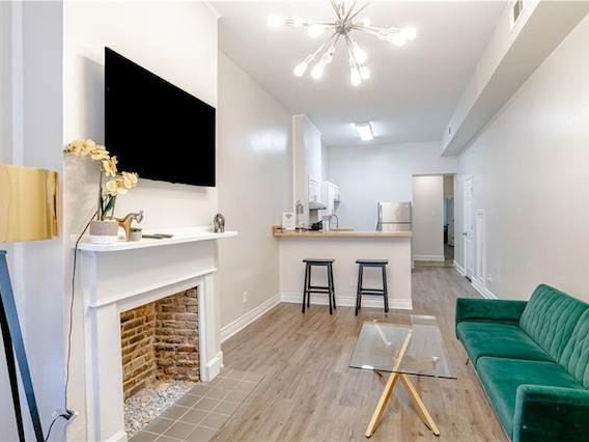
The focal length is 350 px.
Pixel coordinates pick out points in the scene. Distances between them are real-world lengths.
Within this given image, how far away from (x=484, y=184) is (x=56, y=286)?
577 centimetres

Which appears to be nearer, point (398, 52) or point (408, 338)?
point (408, 338)

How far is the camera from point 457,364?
10.3 feet

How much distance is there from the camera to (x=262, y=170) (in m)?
4.84

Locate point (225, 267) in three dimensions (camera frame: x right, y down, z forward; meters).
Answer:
(-0.75, 0.50, 3.84)

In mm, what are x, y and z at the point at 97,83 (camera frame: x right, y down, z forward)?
(-1091, -762, 1947)

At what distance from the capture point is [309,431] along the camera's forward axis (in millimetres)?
2200

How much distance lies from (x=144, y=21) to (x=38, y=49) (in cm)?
73

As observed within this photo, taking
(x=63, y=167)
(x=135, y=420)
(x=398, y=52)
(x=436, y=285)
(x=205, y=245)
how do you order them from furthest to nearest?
(x=436, y=285), (x=398, y=52), (x=205, y=245), (x=135, y=420), (x=63, y=167)

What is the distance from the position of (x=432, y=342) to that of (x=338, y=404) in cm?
83

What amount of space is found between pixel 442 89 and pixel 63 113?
474 cm

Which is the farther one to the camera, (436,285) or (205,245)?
(436,285)

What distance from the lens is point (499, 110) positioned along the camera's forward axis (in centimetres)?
463

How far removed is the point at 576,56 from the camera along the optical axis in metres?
2.61

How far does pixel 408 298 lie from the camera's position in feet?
16.4

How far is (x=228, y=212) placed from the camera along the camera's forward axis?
3896 millimetres

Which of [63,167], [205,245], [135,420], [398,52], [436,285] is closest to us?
[63,167]

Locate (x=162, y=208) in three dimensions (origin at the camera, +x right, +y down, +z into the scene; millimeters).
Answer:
(-922, -90, 2449)

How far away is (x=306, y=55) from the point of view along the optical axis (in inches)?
153

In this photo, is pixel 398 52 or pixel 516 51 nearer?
pixel 516 51

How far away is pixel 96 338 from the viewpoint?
1.87 metres

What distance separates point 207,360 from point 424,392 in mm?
1703

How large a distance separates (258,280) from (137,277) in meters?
2.65
